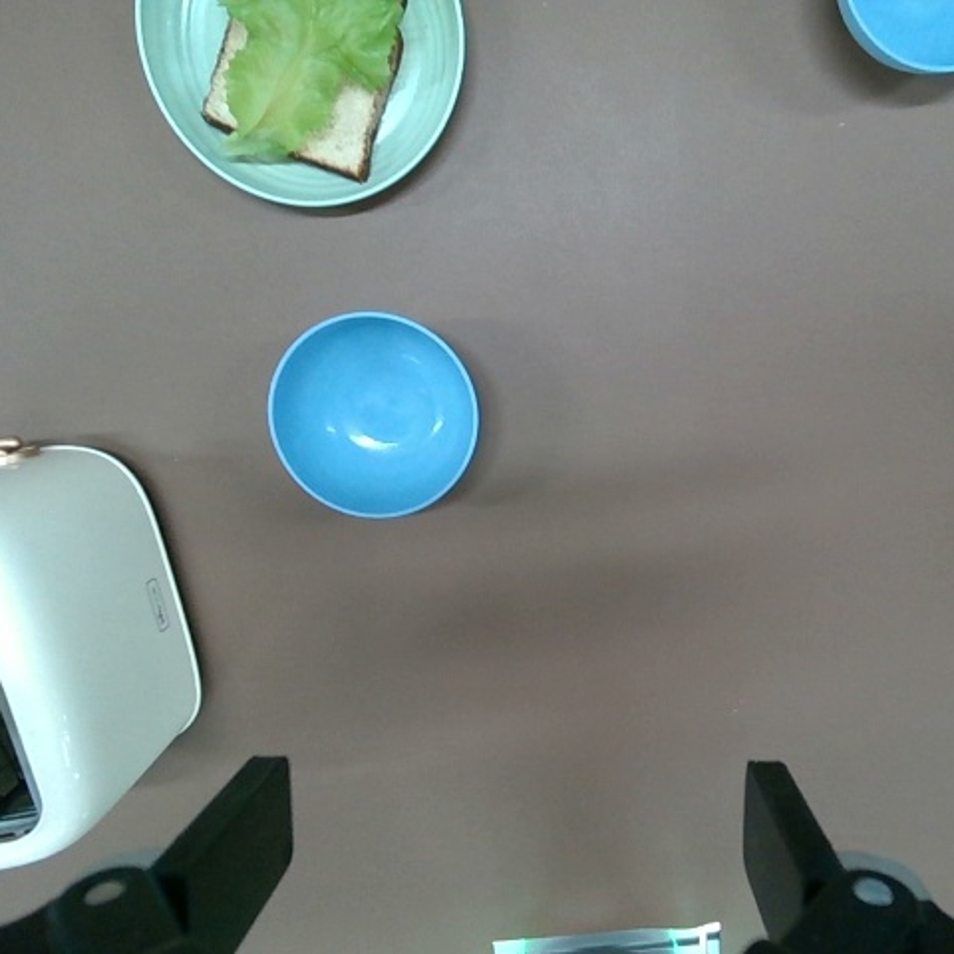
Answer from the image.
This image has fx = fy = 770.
Q1. From the camera's perspective, should a hand pushing the toaster sideways toward the gripper start on its right or left side?
A1. Left.

Q2. Camera's-eye view: which sideways move, right or left, would risk hitting the toaster?
A2. Left.

